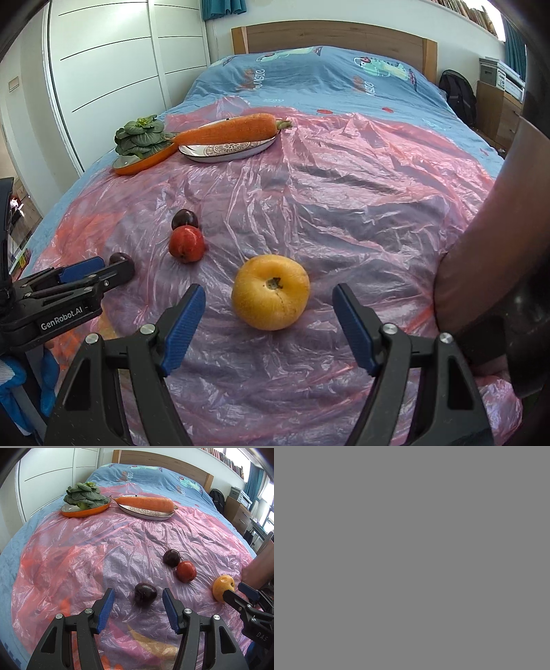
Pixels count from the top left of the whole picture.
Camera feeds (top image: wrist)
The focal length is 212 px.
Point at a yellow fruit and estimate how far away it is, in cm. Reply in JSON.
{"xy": [270, 292], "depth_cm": 12.4}
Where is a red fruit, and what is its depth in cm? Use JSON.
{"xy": [187, 244], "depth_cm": 16.9}
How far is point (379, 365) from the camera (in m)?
0.055
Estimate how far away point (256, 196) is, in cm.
22.5
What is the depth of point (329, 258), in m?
0.161
